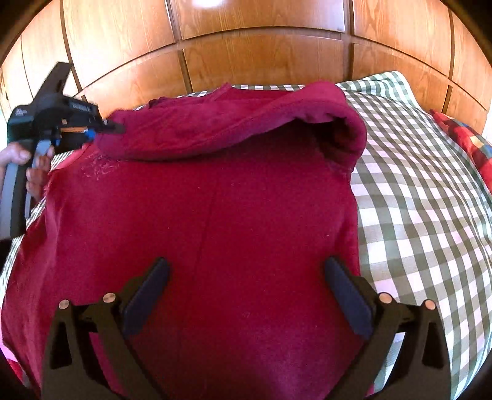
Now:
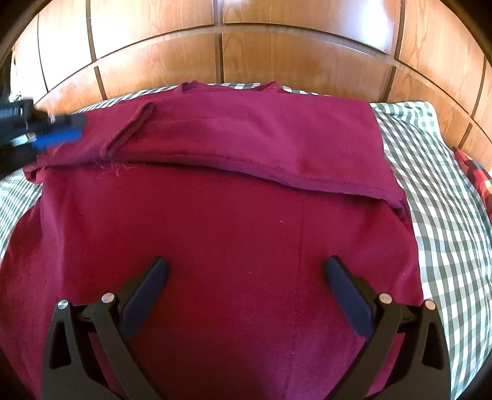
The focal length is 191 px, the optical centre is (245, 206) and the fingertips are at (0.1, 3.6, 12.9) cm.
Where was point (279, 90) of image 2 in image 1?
[230, 90]
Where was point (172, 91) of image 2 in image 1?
[142, 108]
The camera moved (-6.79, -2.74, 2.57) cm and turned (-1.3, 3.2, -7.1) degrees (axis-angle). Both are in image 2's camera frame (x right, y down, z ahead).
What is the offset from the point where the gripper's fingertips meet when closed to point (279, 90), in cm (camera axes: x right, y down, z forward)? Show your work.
Same point in image 1: (230, 90)
Lens distortion: too large to triangulate
Depth by eye ~ 23.9 cm
Right of the camera ~ 5.0 cm
Down from the camera ~ -16.8 cm
From the fingertips = (right, down, depth) - fingertips = (5.0, -16.8, 23.9) - (0.1, 3.6, 12.9) = (4.9, -20.4, 11.0) cm
Between the fingers? no
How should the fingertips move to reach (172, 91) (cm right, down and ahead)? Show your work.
Same point in image 1: (142, 108)
Lens distortion: too large to triangulate
Depth by eye ~ 23.3 cm
Right of the camera ~ -10.9 cm
Down from the camera ~ -17.1 cm
From the fingertips = (right, down, depth) - fingertips = (-10.9, -17.1, 23.3) - (0.1, 3.6, 12.9) = (-11.0, -20.7, 10.4) cm
Between the fingers? no
